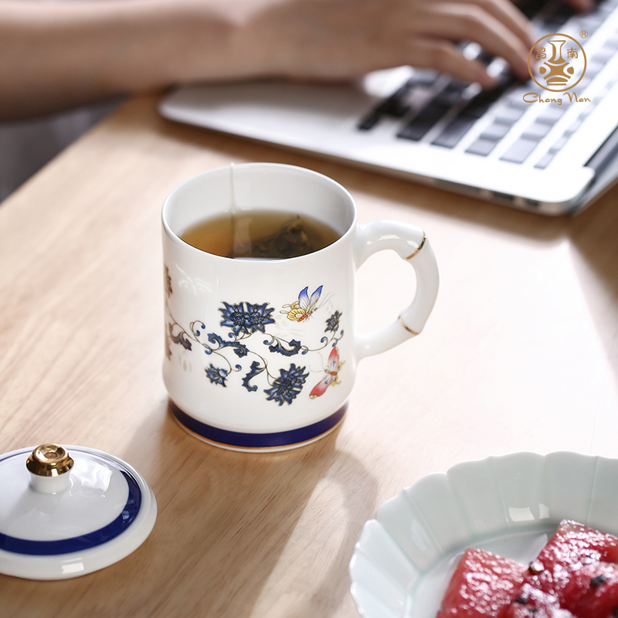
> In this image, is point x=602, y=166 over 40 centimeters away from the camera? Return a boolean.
True
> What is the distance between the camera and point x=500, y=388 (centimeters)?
Around 52.3 centimeters.
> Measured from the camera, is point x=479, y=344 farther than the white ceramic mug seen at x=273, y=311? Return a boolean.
True
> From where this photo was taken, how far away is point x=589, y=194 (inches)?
Around 25.4 inches.
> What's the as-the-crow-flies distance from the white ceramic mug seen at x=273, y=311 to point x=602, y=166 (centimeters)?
Around 30.8 centimeters.
